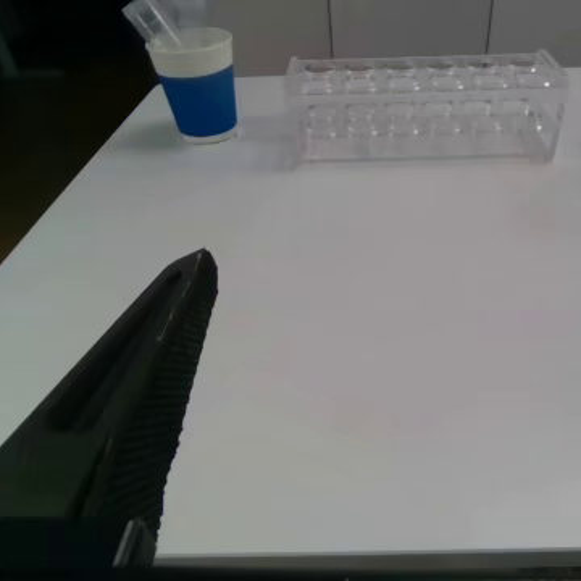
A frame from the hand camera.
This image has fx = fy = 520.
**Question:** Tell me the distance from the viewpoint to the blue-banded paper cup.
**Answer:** From where the picture was taken, the blue-banded paper cup is about 46.4 centimeters away.

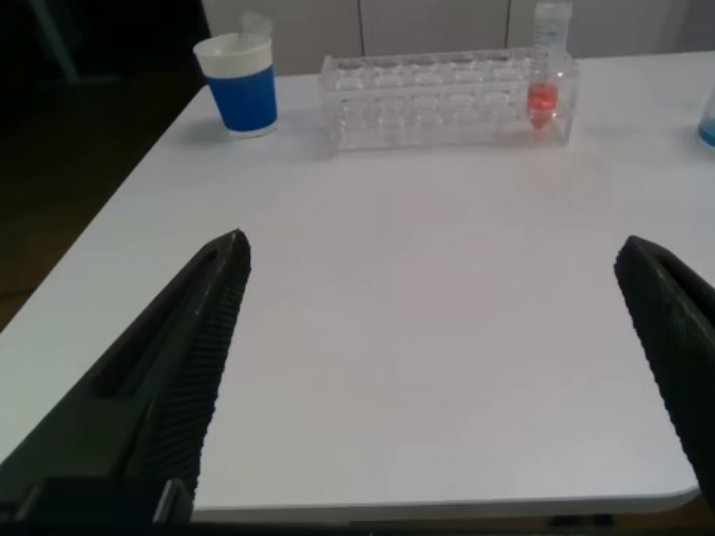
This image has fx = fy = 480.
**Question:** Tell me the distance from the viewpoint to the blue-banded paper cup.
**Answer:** From where the picture was taken, the blue-banded paper cup is about 46.4 centimeters away.

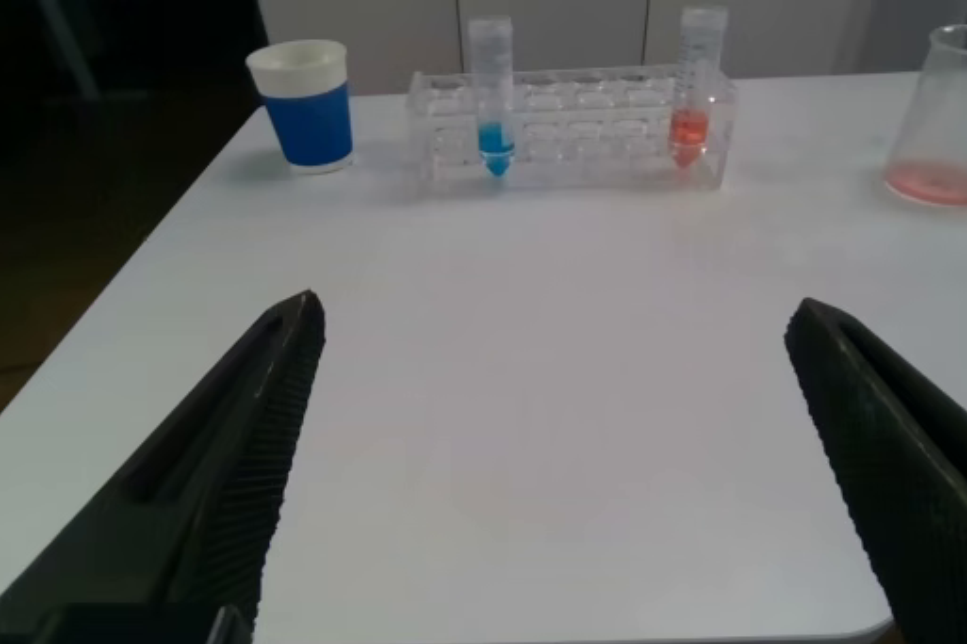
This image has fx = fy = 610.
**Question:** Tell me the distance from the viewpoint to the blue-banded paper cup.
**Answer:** From where the picture was taken, the blue-banded paper cup is about 45.7 centimeters away.

